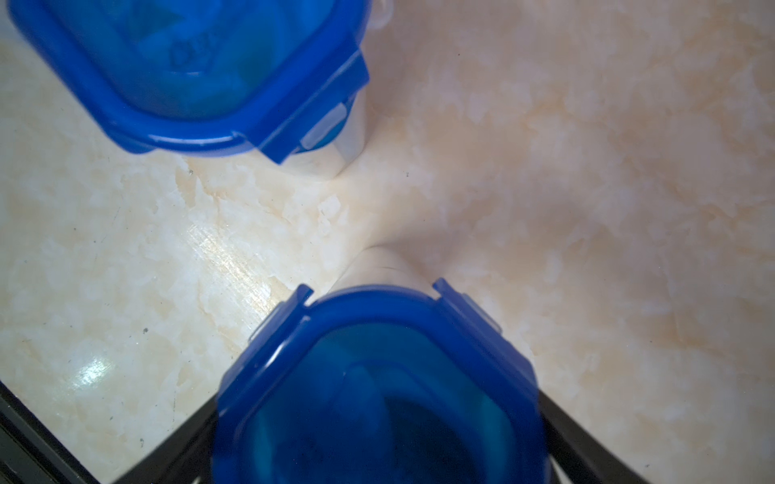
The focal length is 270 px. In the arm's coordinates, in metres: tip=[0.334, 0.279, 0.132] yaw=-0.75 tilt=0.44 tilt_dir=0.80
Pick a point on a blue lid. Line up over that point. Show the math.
Blue lid: at (203, 78)
Where the gripper would land: (377, 297)
Error right in the image ≈ -0.044 m
Error up in the image ≈ 0.086 m
Image right, in the arm's axes = (cos(yaw), sin(yaw)) = (cos(-0.75), sin(-0.75)) = (0.732, -0.682)
Image up, in the arm's axes = (-sin(yaw), cos(yaw)) = (0.682, 0.732)
Move = error right * image right + error up * image up = -0.044 * (0.732, -0.682) + 0.086 * (0.682, 0.732) = (0.026, 0.093) m
Goal = tip + move = (0.334, 0.279) + (0.026, 0.093) = (0.360, 0.372) m
Distance to move = sqrt(0.026^2 + 0.093^2) = 0.097 m
Lined up before the move (within 0.02 m)? 0.097 >= 0.02, so no
